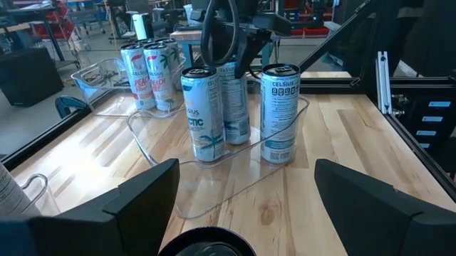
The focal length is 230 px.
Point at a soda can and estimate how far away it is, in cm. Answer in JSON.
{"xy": [132, 53], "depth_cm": 52.7}
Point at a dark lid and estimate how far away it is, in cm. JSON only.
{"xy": [274, 70], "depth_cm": 33.9}
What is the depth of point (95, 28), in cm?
406.0
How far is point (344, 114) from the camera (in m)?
0.54
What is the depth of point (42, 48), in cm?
314.8
